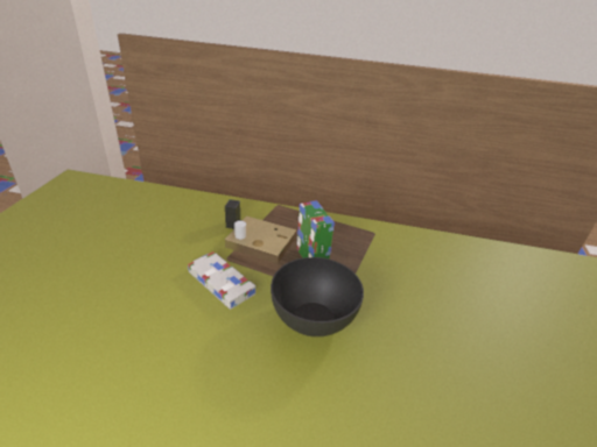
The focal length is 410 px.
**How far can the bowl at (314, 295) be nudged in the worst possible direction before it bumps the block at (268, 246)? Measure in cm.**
8.8

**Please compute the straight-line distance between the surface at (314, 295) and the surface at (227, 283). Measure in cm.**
15.9

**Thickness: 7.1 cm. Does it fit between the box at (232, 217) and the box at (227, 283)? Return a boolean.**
True

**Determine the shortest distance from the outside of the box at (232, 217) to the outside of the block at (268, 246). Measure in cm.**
1.1

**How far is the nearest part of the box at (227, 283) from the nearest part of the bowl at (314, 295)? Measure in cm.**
5.3

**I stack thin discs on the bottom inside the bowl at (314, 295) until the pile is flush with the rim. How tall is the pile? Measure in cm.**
7.3

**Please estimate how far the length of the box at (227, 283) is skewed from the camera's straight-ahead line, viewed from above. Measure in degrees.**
47

